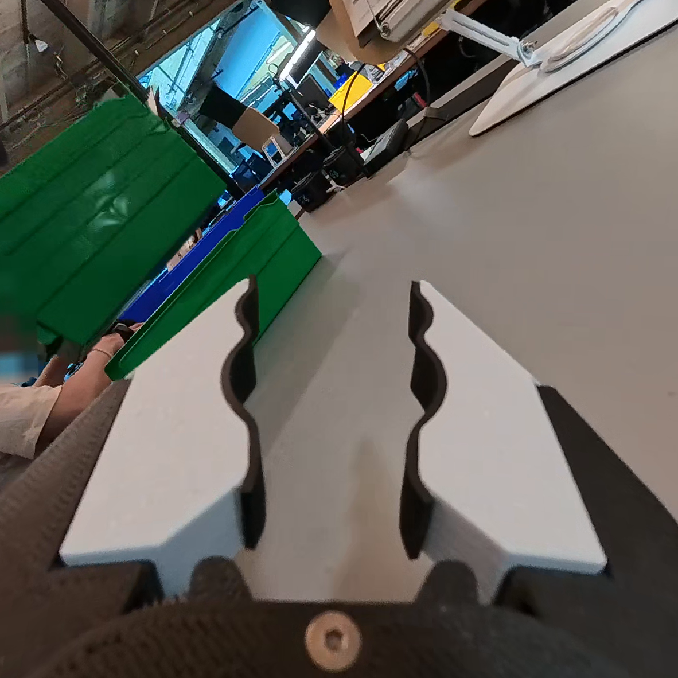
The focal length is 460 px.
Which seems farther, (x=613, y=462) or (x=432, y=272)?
(x=432, y=272)

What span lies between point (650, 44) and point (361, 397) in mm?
342

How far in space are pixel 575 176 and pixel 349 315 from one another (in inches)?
7.65

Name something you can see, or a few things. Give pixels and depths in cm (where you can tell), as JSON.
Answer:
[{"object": "lifted green bins", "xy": [72, 225], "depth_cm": 42.5}, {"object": "grey table", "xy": [620, 308], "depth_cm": 18.9}, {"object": "white stand", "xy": [620, 10], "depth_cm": 40.9}, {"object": "blue bin", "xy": [203, 248]}]

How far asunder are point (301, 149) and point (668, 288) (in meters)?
2.670

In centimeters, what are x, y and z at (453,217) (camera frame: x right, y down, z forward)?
(9.5, -10.2, 38.0)

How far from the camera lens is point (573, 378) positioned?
0.598 ft

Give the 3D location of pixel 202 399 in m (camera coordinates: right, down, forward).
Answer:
(-0.026, 0.011, 0.087)

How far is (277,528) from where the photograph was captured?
257 mm

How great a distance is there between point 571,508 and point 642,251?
178 millimetres

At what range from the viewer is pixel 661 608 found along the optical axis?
0.190 feet

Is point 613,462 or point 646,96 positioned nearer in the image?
point 613,462

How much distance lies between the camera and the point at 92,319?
0.428 m

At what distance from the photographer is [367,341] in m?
0.337

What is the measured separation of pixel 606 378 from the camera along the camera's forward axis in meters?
0.172

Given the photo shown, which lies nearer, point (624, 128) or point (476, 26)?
point (624, 128)

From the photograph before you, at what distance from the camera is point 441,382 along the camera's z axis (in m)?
0.095

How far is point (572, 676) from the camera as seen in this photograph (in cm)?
4.9
